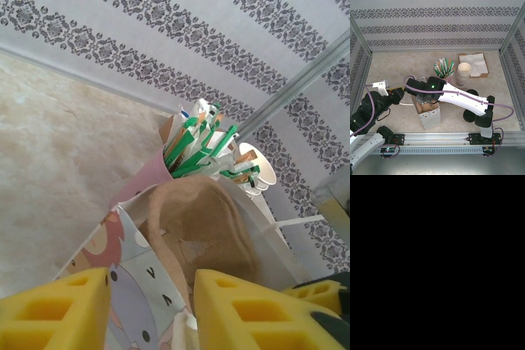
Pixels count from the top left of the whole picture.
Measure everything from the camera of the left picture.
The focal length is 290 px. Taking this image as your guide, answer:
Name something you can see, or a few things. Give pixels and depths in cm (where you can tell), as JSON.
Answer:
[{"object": "printed bag wall", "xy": [134, 255]}, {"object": "carrier", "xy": [202, 219], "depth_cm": 22.8}]

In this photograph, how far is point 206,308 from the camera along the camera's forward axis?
2.88 inches

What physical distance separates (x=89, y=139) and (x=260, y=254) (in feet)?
1.397

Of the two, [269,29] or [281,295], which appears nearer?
[281,295]

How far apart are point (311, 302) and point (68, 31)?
64.0 cm

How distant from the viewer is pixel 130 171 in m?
0.580

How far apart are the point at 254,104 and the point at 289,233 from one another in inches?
16.68

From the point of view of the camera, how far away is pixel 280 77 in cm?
89.9

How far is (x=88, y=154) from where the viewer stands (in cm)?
53.1

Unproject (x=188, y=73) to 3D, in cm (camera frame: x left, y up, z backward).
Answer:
(-3.5, 27.3, -78.4)

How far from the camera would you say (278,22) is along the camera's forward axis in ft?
2.415

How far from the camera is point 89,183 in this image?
1.620 feet

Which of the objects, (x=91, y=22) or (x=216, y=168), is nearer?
(x=216, y=168)

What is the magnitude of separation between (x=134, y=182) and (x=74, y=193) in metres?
0.105

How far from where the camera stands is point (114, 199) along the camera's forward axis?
19.37 inches

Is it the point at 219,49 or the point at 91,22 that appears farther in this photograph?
the point at 219,49

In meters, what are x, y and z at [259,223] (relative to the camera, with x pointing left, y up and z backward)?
(-0.065, -0.038, -0.227)

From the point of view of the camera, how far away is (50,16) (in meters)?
0.553
